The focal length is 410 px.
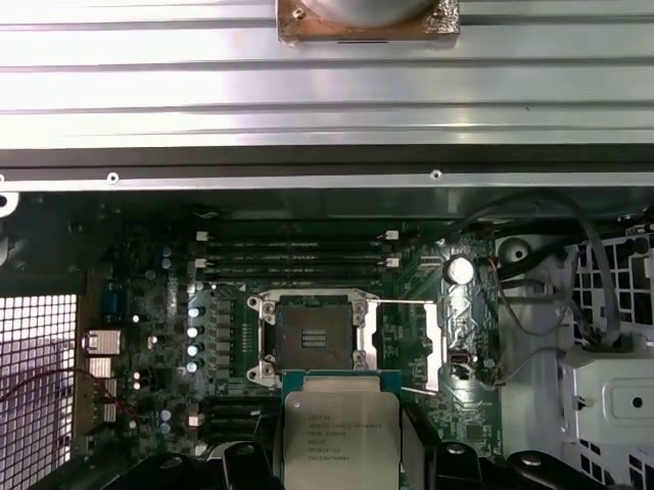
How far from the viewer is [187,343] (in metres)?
0.311

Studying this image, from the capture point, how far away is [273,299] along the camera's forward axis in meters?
0.312

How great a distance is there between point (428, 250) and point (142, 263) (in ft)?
0.740

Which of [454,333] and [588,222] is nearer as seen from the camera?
[588,222]

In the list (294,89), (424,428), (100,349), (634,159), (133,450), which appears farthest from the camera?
(294,89)

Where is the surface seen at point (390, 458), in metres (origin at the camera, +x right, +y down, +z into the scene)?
(0.022, 0.074, 0.142)

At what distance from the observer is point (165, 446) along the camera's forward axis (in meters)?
0.305

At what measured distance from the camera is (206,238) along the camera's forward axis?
0.304 metres

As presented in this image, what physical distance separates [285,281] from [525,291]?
0.647 ft

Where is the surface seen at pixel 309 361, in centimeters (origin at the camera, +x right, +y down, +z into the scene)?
(-1.4, 8.5, 30.7)

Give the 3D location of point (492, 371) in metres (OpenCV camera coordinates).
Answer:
(0.126, 0.093, 0.307)

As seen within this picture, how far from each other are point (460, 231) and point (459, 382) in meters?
0.117

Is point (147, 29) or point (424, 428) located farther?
point (147, 29)

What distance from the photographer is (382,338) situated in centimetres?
31.2

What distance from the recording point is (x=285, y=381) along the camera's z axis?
0.146m

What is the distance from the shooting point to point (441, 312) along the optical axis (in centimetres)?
31.2

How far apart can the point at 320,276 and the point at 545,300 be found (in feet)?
0.608

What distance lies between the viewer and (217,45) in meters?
0.354

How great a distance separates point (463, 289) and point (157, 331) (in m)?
0.240

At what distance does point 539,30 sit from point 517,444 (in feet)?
1.160

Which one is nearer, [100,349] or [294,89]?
[100,349]

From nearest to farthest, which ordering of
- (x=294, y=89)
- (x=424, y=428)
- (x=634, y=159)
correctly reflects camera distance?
(x=424, y=428)
(x=634, y=159)
(x=294, y=89)

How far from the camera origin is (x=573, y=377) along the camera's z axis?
229mm
